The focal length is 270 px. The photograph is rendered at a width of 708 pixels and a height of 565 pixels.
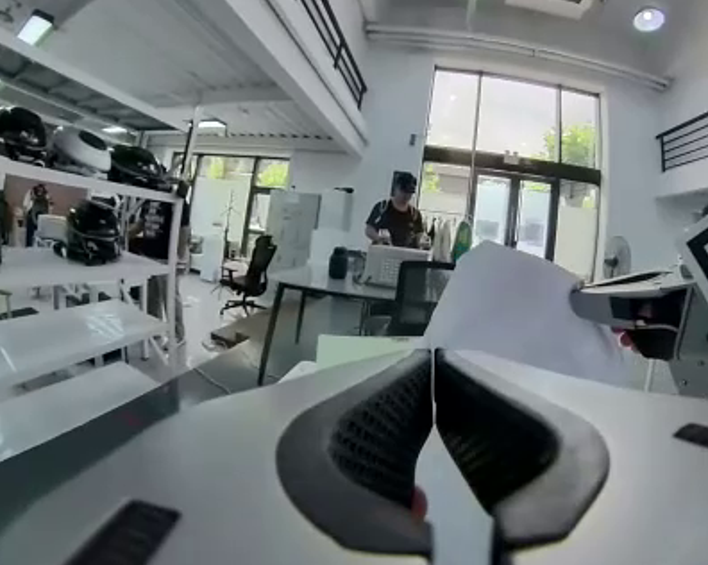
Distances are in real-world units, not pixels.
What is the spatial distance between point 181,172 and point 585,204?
264.77 inches

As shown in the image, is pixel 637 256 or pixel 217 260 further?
pixel 217 260

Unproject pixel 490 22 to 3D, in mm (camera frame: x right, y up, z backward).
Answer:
(2570, 5454, -3528)

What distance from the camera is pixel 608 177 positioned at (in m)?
3.676

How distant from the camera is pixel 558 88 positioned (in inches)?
153.41

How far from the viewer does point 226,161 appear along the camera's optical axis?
21.287 feet

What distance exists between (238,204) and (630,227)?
29.675 ft

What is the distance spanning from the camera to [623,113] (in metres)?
3.223

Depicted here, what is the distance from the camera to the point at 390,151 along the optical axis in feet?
16.744

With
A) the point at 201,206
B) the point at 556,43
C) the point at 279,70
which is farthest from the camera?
the point at 201,206

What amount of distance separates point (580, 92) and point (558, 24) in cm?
171.6

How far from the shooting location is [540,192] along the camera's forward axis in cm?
460.3

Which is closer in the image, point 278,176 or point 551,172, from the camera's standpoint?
point 551,172

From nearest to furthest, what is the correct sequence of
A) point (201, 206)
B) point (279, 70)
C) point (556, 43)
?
point (279, 70), point (556, 43), point (201, 206)

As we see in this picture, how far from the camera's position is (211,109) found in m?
4.182

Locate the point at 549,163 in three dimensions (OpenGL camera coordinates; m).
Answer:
(4.081, 2.426, -4.341)

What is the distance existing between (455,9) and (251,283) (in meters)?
6.922

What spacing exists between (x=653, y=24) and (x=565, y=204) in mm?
4186

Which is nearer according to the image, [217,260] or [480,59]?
[480,59]

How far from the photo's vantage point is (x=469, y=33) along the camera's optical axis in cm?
366.3

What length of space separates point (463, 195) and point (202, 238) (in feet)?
20.837

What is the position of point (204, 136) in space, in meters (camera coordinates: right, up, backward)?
(-4.073, 3.482, -6.331)

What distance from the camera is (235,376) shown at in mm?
2428
